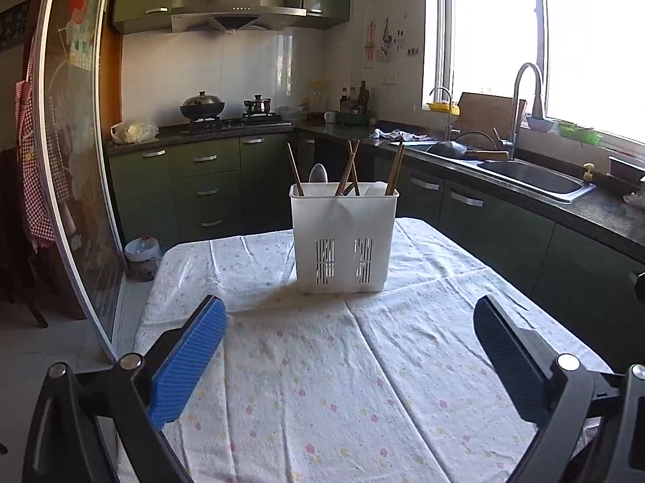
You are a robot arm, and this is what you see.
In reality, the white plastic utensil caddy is 13.4 centimetres wide.
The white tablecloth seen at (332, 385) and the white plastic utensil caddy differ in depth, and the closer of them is the white tablecloth.
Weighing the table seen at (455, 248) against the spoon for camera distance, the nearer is the spoon.
